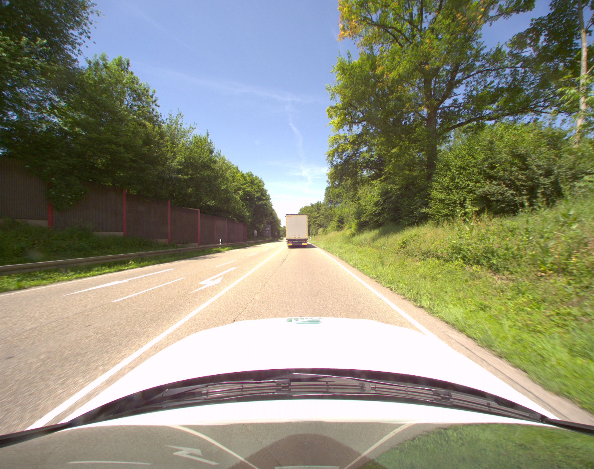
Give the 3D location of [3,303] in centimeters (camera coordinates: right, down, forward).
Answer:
(-745, 174, 555)

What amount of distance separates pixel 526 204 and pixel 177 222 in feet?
76.8

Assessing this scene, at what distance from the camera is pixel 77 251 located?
11.8 metres

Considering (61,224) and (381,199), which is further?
(381,199)

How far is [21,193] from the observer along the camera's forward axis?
440 inches

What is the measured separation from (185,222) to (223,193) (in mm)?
10422

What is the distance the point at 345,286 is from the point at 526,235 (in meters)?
4.70

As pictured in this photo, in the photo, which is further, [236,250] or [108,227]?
[236,250]

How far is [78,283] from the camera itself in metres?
7.91

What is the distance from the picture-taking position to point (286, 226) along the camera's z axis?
25214mm

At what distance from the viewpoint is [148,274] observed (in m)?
9.40

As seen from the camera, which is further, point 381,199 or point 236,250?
point 236,250

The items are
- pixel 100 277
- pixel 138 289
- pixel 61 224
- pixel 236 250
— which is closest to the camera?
pixel 138 289

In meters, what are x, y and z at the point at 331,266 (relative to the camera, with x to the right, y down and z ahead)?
(1.41, 1.55, 10.47)

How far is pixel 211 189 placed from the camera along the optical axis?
28.0m

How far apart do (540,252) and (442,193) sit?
6.42 metres

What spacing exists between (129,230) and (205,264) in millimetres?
8548

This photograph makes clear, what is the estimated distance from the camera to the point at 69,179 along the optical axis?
1250 cm

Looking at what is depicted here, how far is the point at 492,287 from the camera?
5175 mm

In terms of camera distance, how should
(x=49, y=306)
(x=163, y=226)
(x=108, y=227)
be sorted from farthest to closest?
1. (x=163, y=226)
2. (x=108, y=227)
3. (x=49, y=306)

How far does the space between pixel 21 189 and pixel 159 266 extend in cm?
755

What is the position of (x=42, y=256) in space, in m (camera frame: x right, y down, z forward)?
(-11.80, 1.03, 10.12)

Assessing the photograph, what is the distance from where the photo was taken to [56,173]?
12110 millimetres
